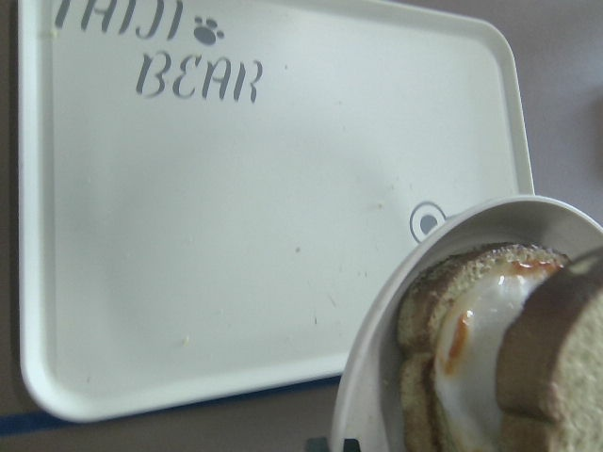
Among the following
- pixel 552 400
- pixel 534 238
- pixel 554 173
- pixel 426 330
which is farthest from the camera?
pixel 554 173

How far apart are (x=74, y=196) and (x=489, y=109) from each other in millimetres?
331

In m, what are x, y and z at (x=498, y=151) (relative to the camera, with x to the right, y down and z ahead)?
(0.171, -0.067, 0.380)

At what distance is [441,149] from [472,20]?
0.430 ft

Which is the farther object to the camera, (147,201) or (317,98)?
(317,98)

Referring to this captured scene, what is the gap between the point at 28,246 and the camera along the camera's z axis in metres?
0.227

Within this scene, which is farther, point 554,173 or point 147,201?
point 554,173

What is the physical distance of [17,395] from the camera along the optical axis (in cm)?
21.9

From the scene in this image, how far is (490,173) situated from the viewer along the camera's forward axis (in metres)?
0.371

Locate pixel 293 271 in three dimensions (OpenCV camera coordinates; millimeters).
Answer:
(-6, 28, 286)

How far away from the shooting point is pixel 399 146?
33.3 centimetres

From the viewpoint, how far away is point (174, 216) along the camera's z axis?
0.259 meters

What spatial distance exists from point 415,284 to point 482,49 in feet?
0.996

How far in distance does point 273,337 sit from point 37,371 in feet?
0.425

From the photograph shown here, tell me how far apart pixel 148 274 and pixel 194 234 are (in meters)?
0.035

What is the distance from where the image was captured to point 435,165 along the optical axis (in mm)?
346

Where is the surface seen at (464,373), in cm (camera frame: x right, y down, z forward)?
(5.5, 4.9, 14.9)

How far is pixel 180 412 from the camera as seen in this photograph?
250 millimetres

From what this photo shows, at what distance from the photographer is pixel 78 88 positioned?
24.8 centimetres

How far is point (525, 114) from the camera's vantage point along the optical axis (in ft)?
1.316

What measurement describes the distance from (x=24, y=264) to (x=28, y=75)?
0.103 m

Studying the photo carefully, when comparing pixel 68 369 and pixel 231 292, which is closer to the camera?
pixel 68 369

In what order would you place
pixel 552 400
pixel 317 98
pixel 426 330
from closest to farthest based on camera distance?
pixel 552 400, pixel 426 330, pixel 317 98
